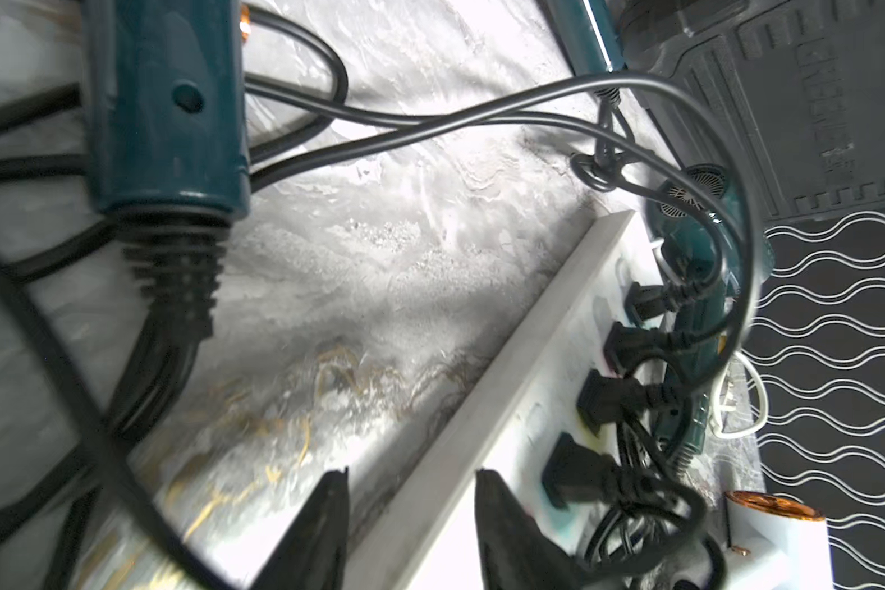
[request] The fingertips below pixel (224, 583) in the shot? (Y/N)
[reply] N
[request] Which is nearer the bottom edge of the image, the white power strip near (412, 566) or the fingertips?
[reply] the white power strip near (412, 566)
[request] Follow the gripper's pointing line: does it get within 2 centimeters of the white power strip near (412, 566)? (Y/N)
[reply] N
